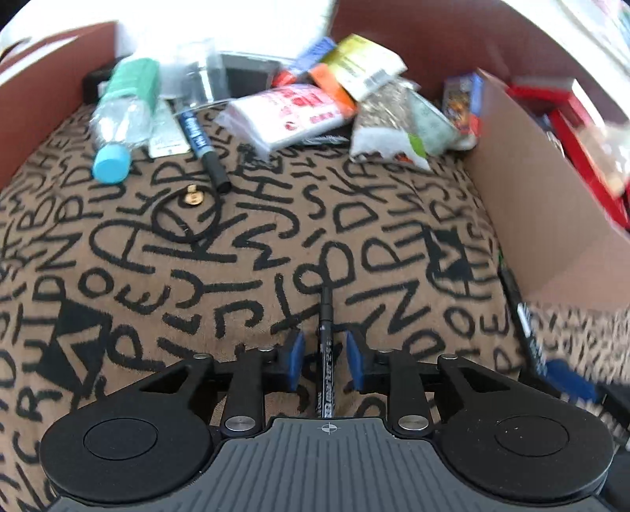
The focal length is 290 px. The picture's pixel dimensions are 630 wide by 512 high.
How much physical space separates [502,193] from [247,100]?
0.281m

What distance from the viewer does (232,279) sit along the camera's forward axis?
176 millimetres

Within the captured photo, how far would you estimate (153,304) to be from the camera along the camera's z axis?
0.150m

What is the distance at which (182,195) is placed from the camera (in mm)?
202

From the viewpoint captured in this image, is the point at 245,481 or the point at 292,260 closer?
the point at 245,481

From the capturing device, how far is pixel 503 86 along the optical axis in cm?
31.6

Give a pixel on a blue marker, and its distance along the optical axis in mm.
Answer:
[201,142], 223 mm

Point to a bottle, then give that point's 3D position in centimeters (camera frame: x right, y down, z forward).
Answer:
(118, 118), at (-16.8, -12.0, 17.1)

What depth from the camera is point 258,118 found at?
238mm

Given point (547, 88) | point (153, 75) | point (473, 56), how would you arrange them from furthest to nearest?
point (473, 56)
point (547, 88)
point (153, 75)

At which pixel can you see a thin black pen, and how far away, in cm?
(326, 347), 14.3 cm

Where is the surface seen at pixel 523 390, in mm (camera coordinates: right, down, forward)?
(53, 33, 61)

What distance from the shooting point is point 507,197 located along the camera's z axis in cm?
26.1

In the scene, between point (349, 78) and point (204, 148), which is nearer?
point (204, 148)

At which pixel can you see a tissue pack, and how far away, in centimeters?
[291, 114], 24.9 centimeters

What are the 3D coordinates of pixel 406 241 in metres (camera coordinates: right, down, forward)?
(0.065, -0.021, 0.232)

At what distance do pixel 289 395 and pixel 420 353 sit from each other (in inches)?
3.46

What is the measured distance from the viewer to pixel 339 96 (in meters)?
0.269

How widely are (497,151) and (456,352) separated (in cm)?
23.9

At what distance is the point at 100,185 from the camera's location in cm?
18.6

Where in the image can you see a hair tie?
(185, 217)

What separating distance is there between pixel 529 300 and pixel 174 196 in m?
0.319
